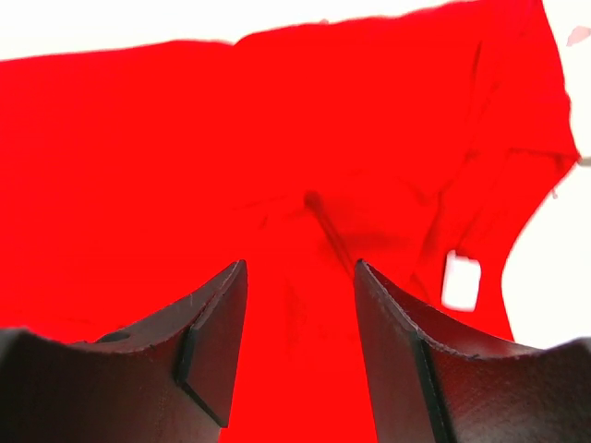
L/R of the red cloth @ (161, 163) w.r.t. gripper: left
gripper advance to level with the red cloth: 77 millimetres
